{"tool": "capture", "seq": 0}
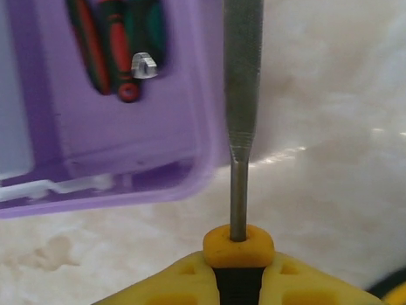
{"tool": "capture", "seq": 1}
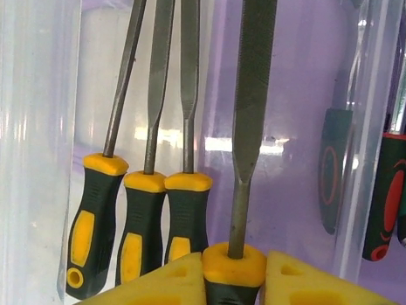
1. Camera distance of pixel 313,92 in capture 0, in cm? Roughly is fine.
20 centimetres
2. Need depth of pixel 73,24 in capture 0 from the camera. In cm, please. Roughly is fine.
23 centimetres
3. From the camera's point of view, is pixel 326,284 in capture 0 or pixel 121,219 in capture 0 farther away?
pixel 121,219 in capture 0
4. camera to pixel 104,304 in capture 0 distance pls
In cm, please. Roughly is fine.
7 centimetres
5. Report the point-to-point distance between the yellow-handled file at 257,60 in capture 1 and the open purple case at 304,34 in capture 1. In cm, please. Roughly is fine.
12 centimetres
